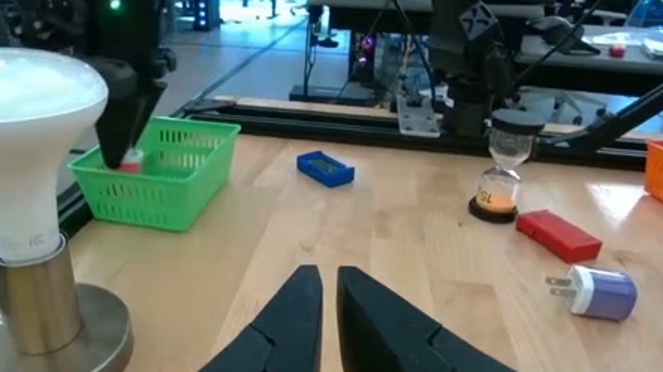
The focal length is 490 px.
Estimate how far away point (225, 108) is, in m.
0.710
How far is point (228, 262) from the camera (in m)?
0.389
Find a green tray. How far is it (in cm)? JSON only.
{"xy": [159, 199], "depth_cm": 40.7}
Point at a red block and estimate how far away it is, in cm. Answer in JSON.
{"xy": [557, 235], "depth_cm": 40.8}
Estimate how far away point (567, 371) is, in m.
0.293
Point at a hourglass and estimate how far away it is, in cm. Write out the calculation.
Position in the image: (514, 124)
Endpoints: (487, 220), (520, 111)
Size in pixels = √((520 - 487)² + (220 - 111)²) = 114 px
Physical size ≈ 10.4 cm
Distance = focal length × physical size / size in pixels = 490 × 10.4 / 114 = 44.7 cm
